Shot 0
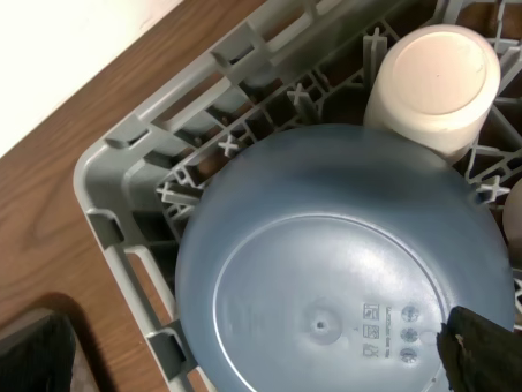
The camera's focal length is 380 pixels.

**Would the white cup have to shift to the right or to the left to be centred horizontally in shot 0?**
left

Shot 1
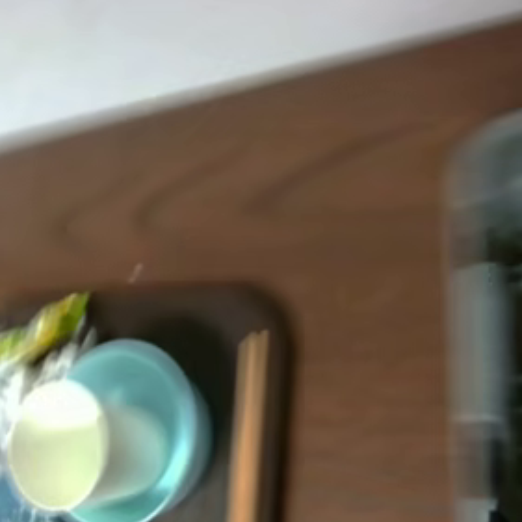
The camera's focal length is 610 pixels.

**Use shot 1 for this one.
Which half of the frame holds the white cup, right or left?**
left

